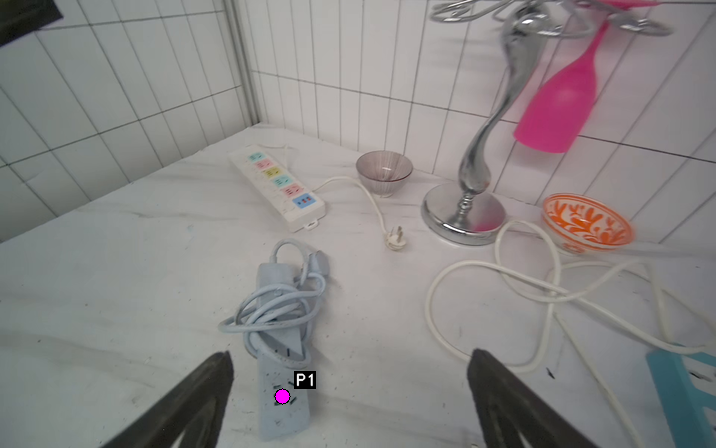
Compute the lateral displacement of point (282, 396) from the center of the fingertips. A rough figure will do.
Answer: left 65 millimeters
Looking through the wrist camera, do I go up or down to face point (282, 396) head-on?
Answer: down
